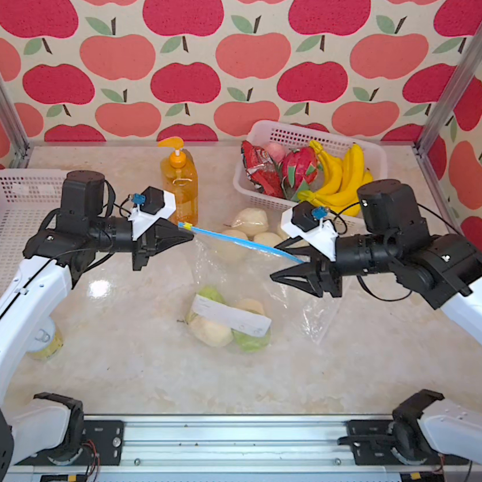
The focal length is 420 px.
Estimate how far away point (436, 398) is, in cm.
66.4
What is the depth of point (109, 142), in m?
1.283
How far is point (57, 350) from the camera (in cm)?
85.3
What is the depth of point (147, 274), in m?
0.977
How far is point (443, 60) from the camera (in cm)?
106.4
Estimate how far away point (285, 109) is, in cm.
119.1
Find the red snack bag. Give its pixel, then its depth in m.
(259, 167), 1.016 m
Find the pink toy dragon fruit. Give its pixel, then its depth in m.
(302, 171), 1.066 m
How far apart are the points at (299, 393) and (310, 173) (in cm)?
50.9
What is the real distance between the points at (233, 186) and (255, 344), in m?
0.375
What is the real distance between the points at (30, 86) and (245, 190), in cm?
63.3
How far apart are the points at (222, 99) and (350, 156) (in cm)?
37.1
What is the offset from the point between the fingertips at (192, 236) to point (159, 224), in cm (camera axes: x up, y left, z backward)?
2.4, 5.2, 3.5
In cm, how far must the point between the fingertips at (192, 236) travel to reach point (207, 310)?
13.6
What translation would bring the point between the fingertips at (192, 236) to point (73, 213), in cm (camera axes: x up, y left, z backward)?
4.7, 17.2, 9.9
